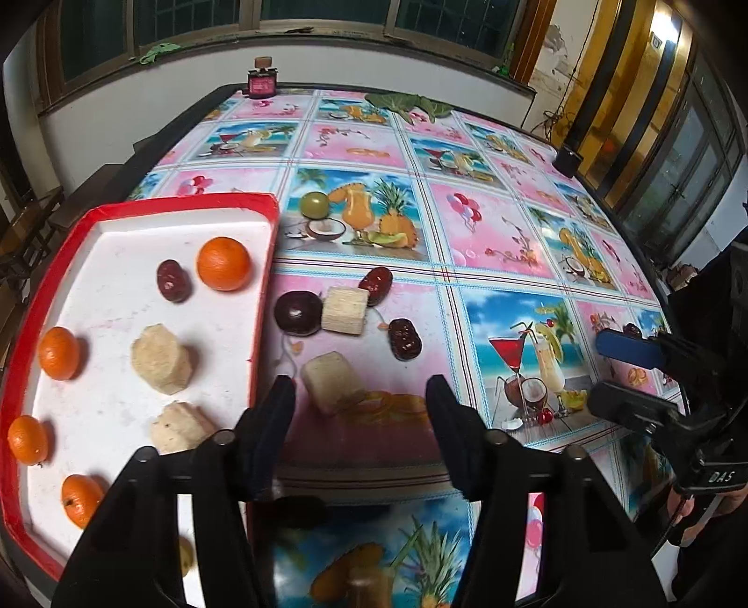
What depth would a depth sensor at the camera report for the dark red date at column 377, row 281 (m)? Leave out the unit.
0.188
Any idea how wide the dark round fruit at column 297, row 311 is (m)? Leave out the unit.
0.029
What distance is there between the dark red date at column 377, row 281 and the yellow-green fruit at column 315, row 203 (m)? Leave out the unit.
0.094
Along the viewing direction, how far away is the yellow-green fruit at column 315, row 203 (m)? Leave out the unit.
0.228
